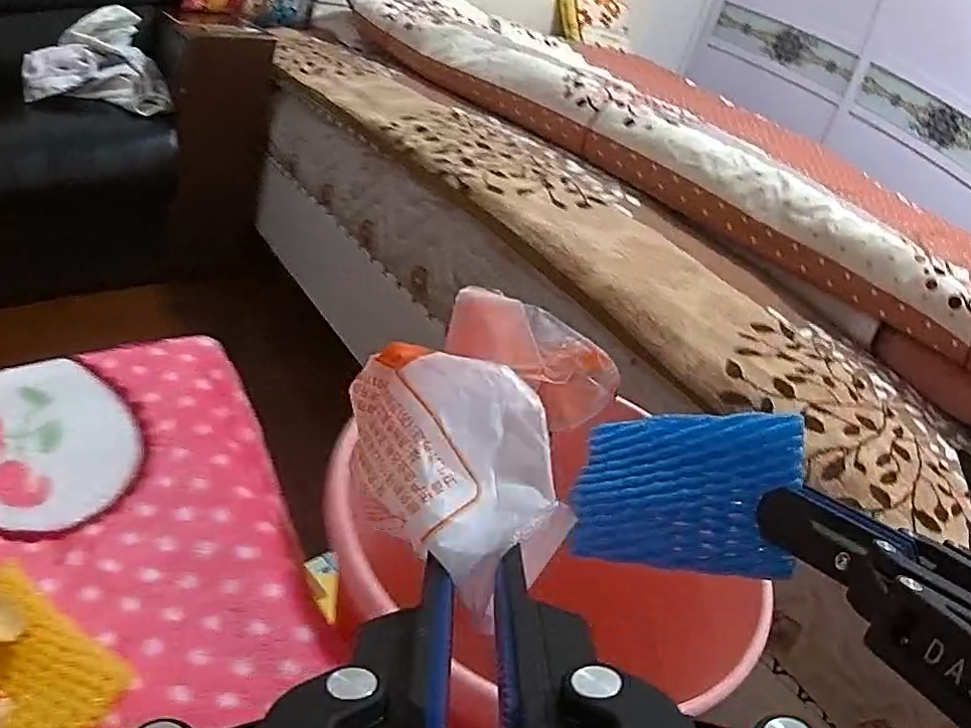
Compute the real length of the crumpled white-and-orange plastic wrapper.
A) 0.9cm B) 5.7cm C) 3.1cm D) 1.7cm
B
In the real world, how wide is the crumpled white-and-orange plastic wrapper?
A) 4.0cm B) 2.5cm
A
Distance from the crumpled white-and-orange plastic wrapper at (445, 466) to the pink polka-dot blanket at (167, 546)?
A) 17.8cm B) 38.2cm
A
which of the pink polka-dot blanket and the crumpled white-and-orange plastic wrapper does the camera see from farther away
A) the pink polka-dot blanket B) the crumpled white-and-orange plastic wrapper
A
